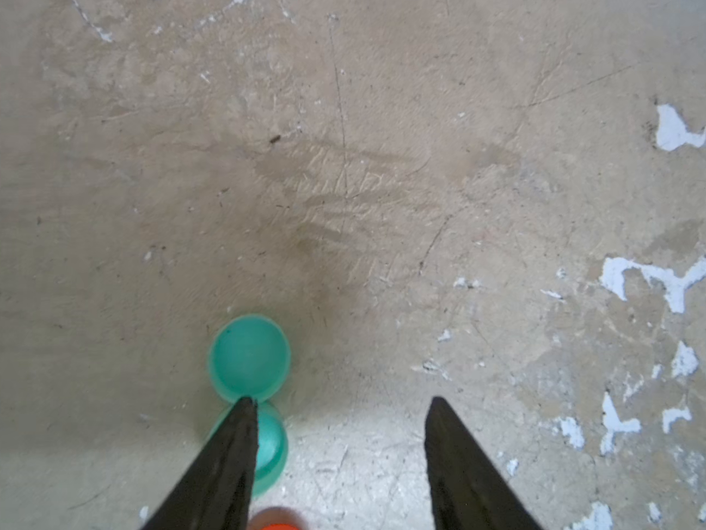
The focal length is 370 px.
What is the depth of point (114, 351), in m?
0.119
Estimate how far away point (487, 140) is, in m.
0.152
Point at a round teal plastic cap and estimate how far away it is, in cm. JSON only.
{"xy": [249, 357], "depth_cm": 12.3}
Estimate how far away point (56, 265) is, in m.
0.118
